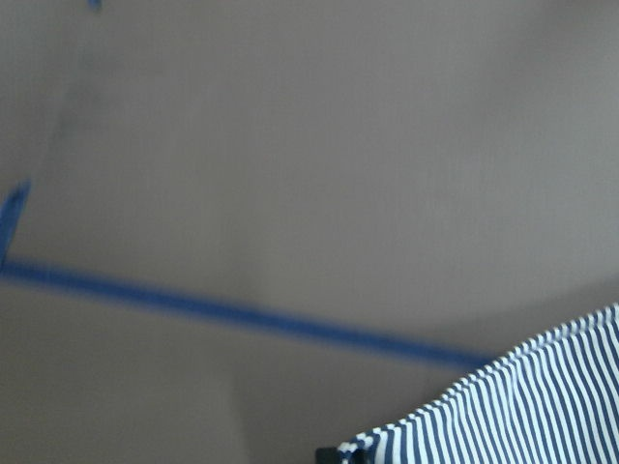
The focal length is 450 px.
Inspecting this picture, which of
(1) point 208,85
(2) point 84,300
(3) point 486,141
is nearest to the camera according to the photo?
(2) point 84,300

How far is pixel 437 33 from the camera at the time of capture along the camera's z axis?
293 mm

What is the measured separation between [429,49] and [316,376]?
0.700 feet

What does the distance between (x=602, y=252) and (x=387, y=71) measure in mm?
171

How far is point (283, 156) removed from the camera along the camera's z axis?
0.831 ft

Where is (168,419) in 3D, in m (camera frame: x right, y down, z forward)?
(-0.065, 0.086, 0.208)

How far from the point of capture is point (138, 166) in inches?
9.25

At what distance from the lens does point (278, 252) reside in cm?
23.8

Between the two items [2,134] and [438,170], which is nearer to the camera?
[2,134]

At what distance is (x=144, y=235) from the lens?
0.227 m

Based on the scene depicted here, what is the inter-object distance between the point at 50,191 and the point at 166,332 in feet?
0.300

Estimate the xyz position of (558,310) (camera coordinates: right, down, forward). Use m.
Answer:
(0.143, 0.044, 0.258)

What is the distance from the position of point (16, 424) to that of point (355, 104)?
0.237m

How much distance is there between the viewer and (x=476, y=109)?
28.4cm

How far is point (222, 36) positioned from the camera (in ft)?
0.864

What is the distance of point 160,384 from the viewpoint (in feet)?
0.693

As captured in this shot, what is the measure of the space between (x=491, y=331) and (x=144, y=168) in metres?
0.207

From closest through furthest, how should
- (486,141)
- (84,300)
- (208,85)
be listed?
(84,300) < (208,85) < (486,141)

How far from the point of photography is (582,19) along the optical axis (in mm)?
320

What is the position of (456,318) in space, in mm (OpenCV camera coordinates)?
(80, 46, 246)

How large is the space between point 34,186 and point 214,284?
102mm

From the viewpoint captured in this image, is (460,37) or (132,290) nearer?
(132,290)

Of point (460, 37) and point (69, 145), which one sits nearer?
point (69, 145)
